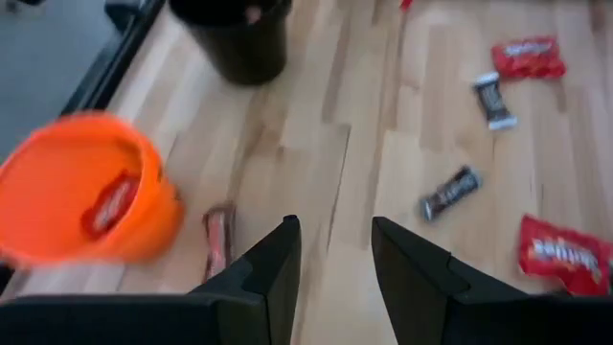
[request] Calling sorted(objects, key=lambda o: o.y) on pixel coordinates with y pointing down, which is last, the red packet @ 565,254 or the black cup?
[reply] the red packet
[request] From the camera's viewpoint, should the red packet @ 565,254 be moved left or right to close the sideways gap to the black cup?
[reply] left
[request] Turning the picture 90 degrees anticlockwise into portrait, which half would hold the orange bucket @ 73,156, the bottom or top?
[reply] bottom
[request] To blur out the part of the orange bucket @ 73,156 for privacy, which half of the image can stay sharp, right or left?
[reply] right
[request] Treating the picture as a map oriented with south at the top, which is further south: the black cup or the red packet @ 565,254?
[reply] the black cup
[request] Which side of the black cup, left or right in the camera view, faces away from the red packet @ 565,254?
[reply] left
